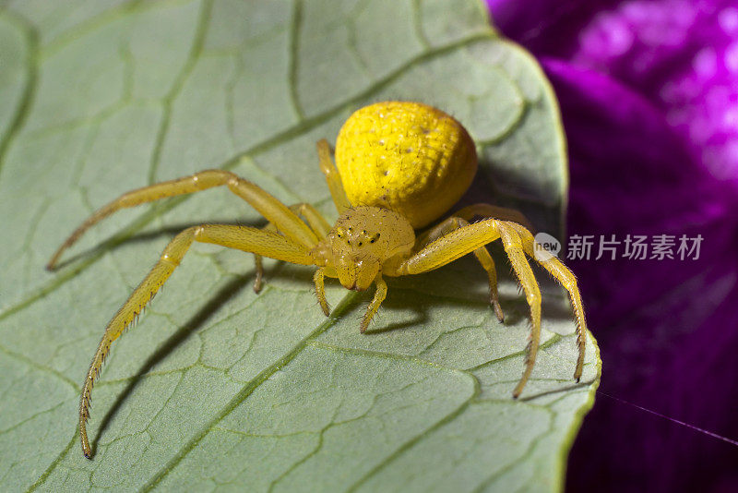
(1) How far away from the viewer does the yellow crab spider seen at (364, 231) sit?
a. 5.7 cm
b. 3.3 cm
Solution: b.
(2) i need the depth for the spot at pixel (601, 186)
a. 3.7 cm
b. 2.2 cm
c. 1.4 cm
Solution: a.
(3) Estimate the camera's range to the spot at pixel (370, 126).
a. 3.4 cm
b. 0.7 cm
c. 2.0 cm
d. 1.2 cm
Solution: a.
